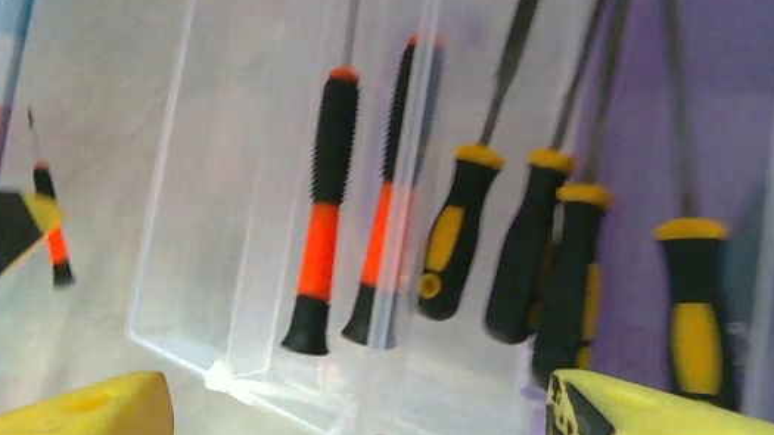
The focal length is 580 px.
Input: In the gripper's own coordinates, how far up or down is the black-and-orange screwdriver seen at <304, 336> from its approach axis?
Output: Go 5.3 cm down.
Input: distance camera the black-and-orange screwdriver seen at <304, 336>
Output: Roughly 18.5 cm from the viewpoint.
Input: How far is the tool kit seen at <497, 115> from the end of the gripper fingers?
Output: The fingertips are 13.4 cm from the tool kit.
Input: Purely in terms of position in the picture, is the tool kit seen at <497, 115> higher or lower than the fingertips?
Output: In the picture, the tool kit seen at <497, 115> appears higher than the fingertips.
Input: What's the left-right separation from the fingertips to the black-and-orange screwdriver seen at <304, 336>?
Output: Looks like 1.6 cm left.
